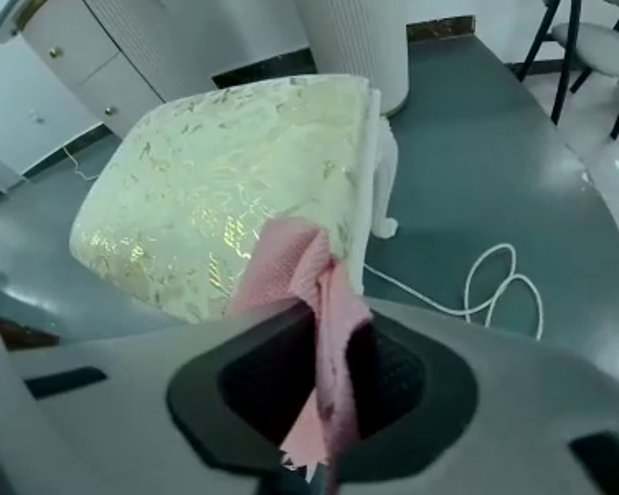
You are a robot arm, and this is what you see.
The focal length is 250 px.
The depth of the soft seat at (217, 179) is 20.3 centimeters.
Between the point at (456, 28) and the point at (235, 160), the object deeper in the scene is the point at (456, 28).
The depth of the point at (198, 53) is 82.8 centimeters.
Comparing how far the point at (226, 78) and the point at (398, 32) are from the camera, the nearer is the point at (398, 32).
Out of the point at (319, 172) and the point at (169, 2), the one further from the camera is the point at (169, 2).
The actual distance between the soft seat at (217, 179) and the point at (456, 28) is close to 118.4 centimeters.
